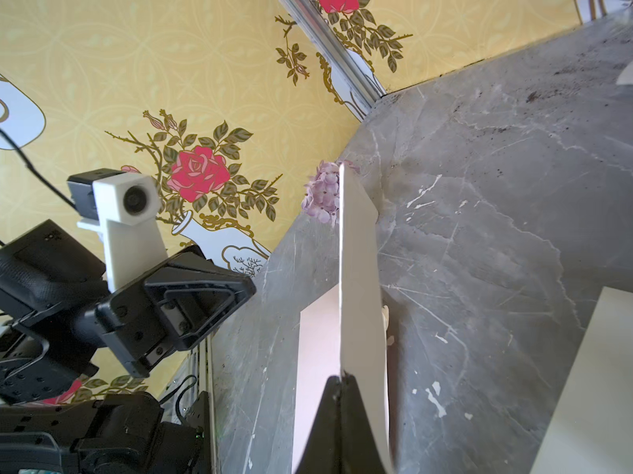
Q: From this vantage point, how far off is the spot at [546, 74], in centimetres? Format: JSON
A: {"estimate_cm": 30.9}
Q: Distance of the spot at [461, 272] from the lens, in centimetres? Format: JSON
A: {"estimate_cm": 25.6}
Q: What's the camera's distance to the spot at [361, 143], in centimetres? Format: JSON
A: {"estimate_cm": 61.7}
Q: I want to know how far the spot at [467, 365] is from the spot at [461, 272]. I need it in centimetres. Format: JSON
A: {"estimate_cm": 8.3}
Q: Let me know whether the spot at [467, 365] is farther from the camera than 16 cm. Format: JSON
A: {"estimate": true}
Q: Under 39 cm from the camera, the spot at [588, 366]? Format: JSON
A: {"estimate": true}
